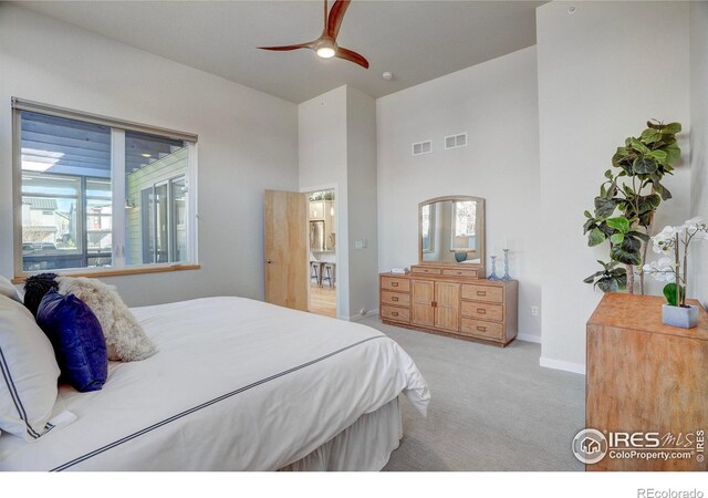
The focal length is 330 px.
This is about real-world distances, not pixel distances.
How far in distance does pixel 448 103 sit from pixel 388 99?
105cm

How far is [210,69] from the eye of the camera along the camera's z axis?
13.5ft

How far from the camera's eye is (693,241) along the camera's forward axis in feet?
7.13

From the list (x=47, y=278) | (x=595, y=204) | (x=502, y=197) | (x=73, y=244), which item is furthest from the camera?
(x=502, y=197)

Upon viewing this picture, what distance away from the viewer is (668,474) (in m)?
1.15

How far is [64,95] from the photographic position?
3.18m

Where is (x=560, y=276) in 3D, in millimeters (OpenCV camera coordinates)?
(1885, 248, 2980)

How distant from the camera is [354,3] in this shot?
298 centimetres

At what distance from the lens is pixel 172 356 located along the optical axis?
4.77 ft

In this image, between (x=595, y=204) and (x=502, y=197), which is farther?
(x=502, y=197)

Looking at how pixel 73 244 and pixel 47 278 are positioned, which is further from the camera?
pixel 73 244

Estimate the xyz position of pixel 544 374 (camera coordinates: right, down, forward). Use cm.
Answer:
(168, 110, 287)

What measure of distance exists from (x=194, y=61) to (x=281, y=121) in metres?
1.43

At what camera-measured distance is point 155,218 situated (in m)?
3.92

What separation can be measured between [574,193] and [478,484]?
2681mm

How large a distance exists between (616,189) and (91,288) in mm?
3430

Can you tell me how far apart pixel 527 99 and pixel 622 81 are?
114 cm

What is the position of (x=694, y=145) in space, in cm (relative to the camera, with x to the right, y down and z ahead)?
(239, -73, 229)

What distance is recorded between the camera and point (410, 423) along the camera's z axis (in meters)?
2.11

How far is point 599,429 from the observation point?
4.92 feet

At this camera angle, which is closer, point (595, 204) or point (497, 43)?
point (595, 204)

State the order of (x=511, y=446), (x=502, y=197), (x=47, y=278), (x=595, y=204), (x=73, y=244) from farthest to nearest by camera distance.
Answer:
1. (x=502, y=197)
2. (x=73, y=244)
3. (x=595, y=204)
4. (x=511, y=446)
5. (x=47, y=278)

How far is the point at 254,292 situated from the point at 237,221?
3.42 ft
